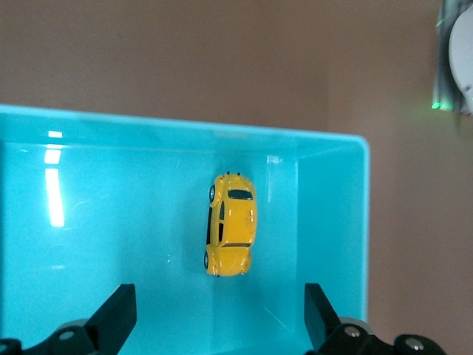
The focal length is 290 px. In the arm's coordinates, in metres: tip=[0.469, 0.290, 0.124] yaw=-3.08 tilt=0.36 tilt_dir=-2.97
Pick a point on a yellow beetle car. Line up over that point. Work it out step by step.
Yellow beetle car: pixel (232, 211)
Going straight down, the gripper lands at: (183, 237)
Gap right in the picture ≈ 0.038 m
Gap up in the picture ≈ 0.030 m
Picture right, in the arm's axes = (cos(yaw), sin(yaw)) = (cos(-3.08), sin(-3.08)) = (-0.998, -0.062)
Picture up, in the arm's axes = (-sin(yaw), cos(yaw)) = (0.062, -0.998)
Move = gap right × picture right + gap up × picture up = 0.038 × (-0.998, -0.062) + 0.030 × (0.062, -0.998) = (-0.036, -0.032) m
Target = tip + move = (0.469, 0.290) + (-0.036, -0.032) = (0.433, 0.258) m
Length of the move = √((-0.036)² + (-0.032)²) = 0.048 m
Already lined up (within 0.02 m)? 0.048 ≥ 0.02, so no
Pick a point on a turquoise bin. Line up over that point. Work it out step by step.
Turquoise bin: pixel (104, 192)
Going straight down, the gripper lands at: (183, 237)
Gap right in the picture ≈ -0.070 m
Gap up in the picture ≈ 0.048 m
Picture right, in the arm's axes = (cos(yaw), sin(yaw)) = (cos(-3.08), sin(-3.08)) = (-0.998, -0.062)
Picture up, in the arm's axes = (-sin(yaw), cos(yaw)) = (0.062, -0.998)
Move = gap right × picture right + gap up × picture up = -0.070 × (-0.998, -0.062) + 0.048 × (0.062, -0.998) = (0.073, -0.044) m
Target = tip + move = (0.469, 0.290) + (0.073, -0.044) = (0.542, 0.246) m
Length of the move = √(0.073² + (-0.044)²) = 0.085 m
Already lined up (within 0.02 m)? 0.085 ≥ 0.02, so no
